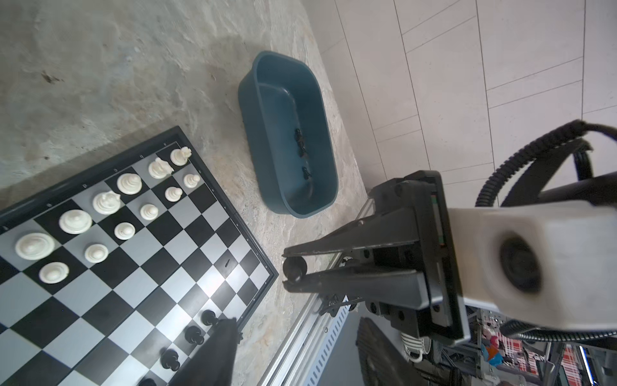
If I want the fingers aimed exactly at the blue tray located at (279, 94), how do I shift them without going forward? -> left: 1.2 in, up: 3.2 in
Compute the lateral displacement of the board located at (91, 328) from the center of the fingertips. -> left: 7.3 in
Tell me the distance from the camera to the blue tray located at (279, 94). -> 16.7 in
In gripper-forward terms, how far away is the board located at (91, 328) from the tips? -> 2.7 in
